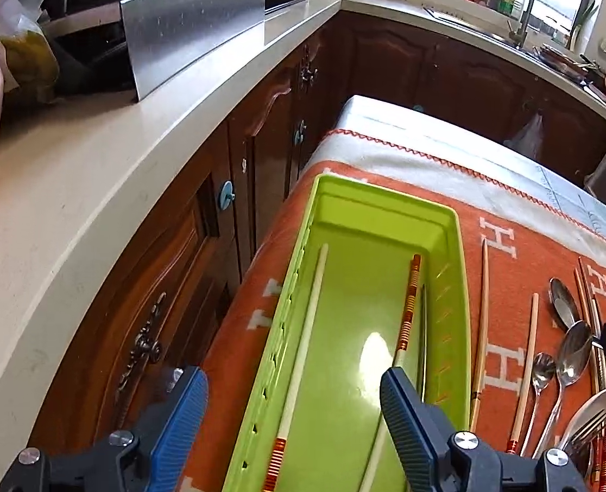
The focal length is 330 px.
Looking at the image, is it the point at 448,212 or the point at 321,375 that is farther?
the point at 448,212

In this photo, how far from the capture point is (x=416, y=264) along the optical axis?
0.263m

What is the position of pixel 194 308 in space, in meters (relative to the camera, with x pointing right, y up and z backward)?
(-0.131, -0.074, -0.383)

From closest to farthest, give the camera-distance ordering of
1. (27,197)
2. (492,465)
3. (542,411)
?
(492,465), (27,197), (542,411)

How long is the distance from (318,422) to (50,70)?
342 mm

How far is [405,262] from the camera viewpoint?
0.268 meters

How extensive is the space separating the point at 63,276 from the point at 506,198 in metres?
0.442

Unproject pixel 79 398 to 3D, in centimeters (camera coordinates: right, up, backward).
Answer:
(-15.5, -10.1, -17.4)

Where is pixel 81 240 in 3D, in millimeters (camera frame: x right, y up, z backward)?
(-108, 6, -138)

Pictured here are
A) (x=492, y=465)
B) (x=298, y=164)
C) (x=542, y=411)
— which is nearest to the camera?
(x=492, y=465)

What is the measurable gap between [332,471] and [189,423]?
11.5 cm

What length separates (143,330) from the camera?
0.261 metres

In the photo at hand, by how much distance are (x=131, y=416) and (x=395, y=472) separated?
23.8cm

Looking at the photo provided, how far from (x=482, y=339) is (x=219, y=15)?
0.419 metres

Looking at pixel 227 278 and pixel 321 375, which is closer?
pixel 321 375

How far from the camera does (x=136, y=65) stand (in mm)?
207

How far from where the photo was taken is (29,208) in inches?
5.81

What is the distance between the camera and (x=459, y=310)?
0.646 ft

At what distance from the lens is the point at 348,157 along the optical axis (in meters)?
0.361

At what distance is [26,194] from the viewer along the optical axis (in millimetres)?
156

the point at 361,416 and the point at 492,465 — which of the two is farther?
the point at 361,416

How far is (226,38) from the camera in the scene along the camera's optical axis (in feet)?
1.139
